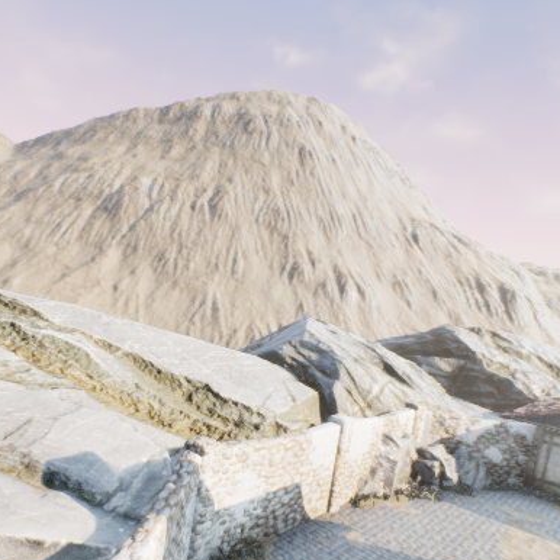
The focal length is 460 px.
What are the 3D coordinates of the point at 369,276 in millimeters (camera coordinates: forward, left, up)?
(60460, -11140, 94)

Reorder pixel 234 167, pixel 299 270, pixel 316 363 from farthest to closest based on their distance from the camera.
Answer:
1. pixel 234 167
2. pixel 299 270
3. pixel 316 363

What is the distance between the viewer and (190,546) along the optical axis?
9.88 metres

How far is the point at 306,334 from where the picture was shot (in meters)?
24.3

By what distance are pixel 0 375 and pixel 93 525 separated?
20.2ft

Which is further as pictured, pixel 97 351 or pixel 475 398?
pixel 475 398

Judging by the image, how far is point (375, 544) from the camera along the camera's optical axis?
13.2 meters

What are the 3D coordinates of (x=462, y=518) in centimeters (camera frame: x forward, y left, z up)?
(1629, -660, -869)

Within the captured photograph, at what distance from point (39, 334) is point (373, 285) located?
4912 cm

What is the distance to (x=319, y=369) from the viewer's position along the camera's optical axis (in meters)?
21.4

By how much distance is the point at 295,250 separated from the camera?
5972 cm

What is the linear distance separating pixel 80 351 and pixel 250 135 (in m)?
70.9

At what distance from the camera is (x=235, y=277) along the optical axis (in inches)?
2119

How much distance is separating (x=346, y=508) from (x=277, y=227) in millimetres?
49623

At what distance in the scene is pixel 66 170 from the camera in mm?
72421

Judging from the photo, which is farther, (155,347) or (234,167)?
(234,167)

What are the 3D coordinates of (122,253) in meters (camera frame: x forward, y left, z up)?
(55.15, 18.85, 2.98)

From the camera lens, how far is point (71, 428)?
28.8ft

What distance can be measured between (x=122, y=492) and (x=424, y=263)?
63.9m

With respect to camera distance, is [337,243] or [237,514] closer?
[237,514]

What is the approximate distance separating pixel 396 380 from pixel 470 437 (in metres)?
4.24

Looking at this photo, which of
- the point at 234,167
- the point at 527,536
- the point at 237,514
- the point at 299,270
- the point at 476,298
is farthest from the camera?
the point at 234,167

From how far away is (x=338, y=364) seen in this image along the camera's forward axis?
68.0ft
